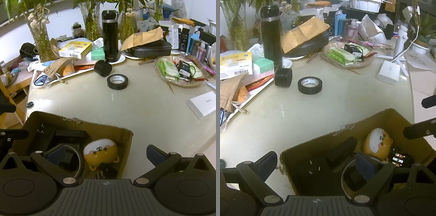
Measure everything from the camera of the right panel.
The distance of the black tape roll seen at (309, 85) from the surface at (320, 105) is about 95 mm.
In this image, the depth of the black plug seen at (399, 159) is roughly 255 mm.
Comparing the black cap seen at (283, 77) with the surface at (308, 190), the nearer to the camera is the surface at (308, 190).
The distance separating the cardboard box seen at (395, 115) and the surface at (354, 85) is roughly 224 mm.
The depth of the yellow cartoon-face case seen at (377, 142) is 263 mm.
